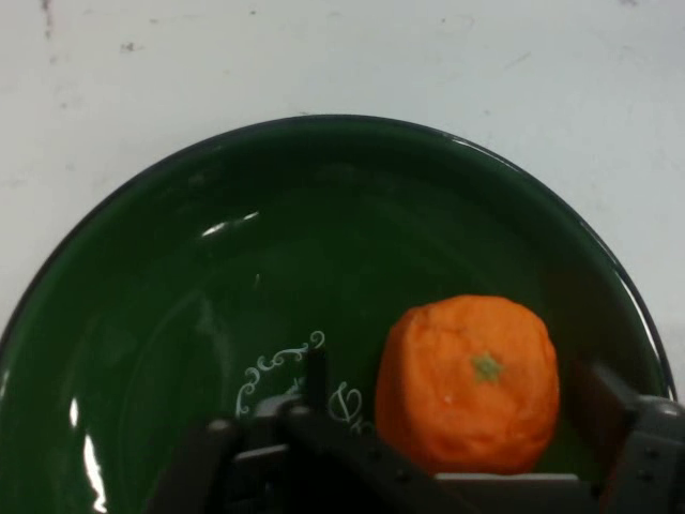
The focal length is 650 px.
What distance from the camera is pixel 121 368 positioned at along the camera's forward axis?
241mm

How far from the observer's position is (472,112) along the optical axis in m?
0.28

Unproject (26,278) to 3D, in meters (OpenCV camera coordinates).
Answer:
(-0.130, 0.009, 0.268)

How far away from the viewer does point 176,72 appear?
1.004 feet

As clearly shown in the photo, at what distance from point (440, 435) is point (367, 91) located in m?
0.17

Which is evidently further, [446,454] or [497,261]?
[497,261]

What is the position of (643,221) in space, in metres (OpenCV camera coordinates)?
(0.119, -0.014, 0.258)

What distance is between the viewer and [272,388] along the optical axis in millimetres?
239

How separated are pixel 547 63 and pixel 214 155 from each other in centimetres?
15.5

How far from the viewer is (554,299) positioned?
232 millimetres

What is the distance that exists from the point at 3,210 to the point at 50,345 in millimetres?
84

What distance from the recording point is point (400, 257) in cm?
25.3

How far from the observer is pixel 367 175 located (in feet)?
0.83

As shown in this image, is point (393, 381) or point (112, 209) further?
point (112, 209)

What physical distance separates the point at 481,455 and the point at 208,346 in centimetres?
11.2

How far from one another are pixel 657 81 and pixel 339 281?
0.17 meters

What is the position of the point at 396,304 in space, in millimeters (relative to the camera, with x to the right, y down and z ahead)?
(20, 19, 248)

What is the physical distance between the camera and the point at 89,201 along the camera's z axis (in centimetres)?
28.0

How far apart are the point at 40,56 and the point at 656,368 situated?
0.30m

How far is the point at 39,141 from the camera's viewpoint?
0.968 ft

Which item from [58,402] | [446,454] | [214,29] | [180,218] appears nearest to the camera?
[446,454]

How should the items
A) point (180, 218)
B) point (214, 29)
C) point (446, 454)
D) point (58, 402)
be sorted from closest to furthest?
point (446, 454) → point (58, 402) → point (180, 218) → point (214, 29)
